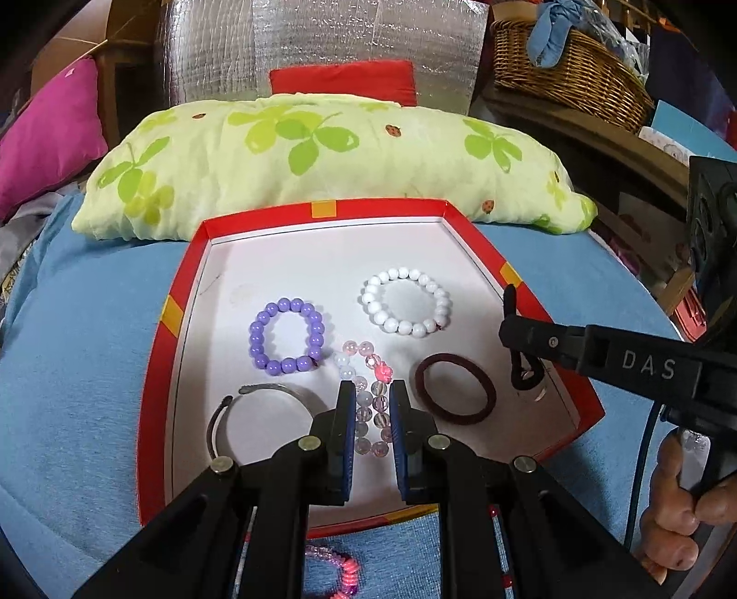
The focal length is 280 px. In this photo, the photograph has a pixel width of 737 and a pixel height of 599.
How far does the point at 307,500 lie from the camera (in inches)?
2.55

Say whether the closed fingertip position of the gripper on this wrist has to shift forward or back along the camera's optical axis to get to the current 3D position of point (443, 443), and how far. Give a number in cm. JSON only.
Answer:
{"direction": "back", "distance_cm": 5.3}

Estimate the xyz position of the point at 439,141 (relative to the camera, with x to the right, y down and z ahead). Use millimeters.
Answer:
(81, -200, 271)

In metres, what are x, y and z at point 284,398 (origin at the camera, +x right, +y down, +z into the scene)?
(-0.048, 0.047, 0.152)

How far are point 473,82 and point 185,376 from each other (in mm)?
1011

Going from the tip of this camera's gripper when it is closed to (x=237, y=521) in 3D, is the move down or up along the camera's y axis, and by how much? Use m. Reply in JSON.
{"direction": "down", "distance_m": 0.020}

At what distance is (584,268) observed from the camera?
0.31m

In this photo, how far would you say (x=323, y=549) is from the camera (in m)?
0.10

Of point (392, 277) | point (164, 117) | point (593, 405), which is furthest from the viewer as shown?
point (164, 117)

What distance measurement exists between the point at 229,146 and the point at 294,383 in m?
0.25

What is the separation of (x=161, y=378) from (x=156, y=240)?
218 millimetres

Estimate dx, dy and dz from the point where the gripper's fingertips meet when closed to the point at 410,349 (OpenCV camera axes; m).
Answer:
(0.027, -0.013, 0.052)

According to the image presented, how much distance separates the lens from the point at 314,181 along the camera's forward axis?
265mm

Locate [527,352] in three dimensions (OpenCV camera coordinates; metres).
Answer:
(0.081, 0.018, 0.128)

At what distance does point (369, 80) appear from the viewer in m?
0.58

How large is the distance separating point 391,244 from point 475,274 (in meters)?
0.08

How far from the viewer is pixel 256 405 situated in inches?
5.80

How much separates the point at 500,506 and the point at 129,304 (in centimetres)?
30.0

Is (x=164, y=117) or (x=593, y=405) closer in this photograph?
(x=593, y=405)

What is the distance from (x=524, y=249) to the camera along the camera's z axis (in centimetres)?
31.2

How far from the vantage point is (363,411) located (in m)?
0.13

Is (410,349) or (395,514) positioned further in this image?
(410,349)

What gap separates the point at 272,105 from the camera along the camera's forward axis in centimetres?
26.5

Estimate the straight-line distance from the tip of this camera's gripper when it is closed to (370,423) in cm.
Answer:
1.8

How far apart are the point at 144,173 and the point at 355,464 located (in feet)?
1.11

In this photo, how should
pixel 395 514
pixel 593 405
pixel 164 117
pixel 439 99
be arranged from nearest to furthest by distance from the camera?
pixel 395 514, pixel 593 405, pixel 164 117, pixel 439 99

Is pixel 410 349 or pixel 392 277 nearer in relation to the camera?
pixel 410 349
